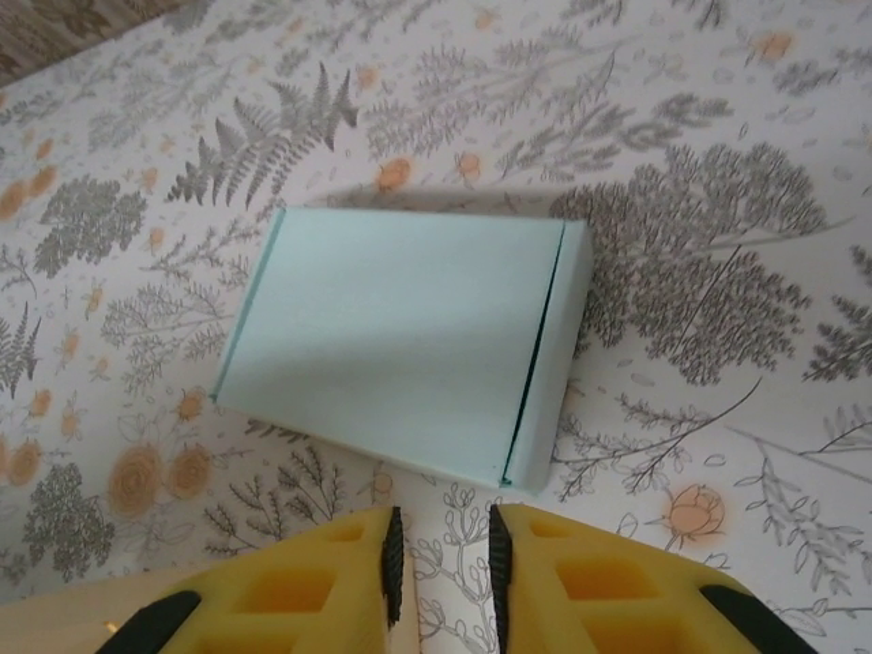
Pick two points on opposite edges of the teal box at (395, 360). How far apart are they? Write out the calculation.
Real size ≈ 10.1 cm
Opposite edges: (375, 455), (428, 214)
Size in pixels = √((428 − 375)² + (455 − 214)²) = 247 px
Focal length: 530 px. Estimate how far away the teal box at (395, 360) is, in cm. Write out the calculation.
Depth = focal length × real size ÷ size in pixels = 530 × 10.1 ÷ 247 = 21.7 cm
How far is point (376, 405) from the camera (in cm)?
20.7
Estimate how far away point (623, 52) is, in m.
0.265
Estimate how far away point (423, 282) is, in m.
0.217
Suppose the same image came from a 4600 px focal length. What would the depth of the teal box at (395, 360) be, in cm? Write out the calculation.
Depth = focal length × real size ÷ size in pixels = 4600 × 10.1 ÷ 247 = 188.1 cm
